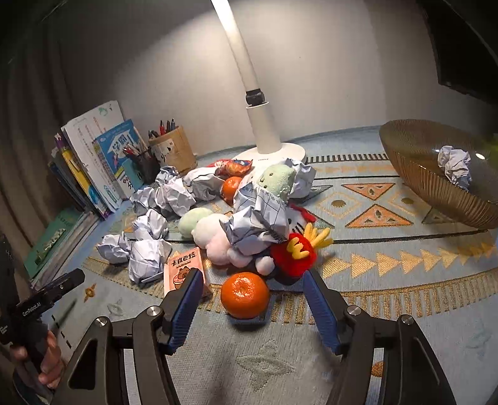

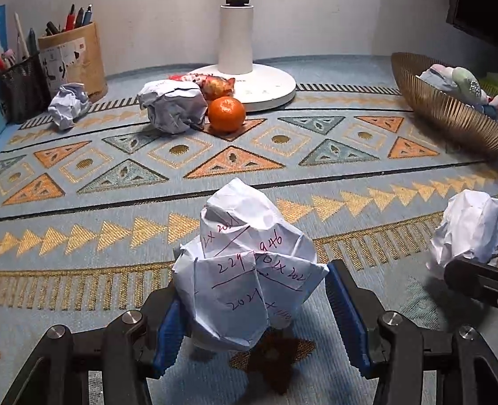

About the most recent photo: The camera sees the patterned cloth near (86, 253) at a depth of 16.3 cm.
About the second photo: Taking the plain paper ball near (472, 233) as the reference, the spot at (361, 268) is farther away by 5.3 cm.
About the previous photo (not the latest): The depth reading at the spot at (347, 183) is 25.8 cm.
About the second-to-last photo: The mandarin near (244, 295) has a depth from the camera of 13.2 cm.
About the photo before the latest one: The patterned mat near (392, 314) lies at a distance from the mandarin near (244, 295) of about 12.1 cm.
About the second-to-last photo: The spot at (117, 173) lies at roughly 45.6 cm from the camera.
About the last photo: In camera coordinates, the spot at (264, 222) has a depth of 9.5 cm.
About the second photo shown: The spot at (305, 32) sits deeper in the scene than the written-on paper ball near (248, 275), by 31.0 cm.
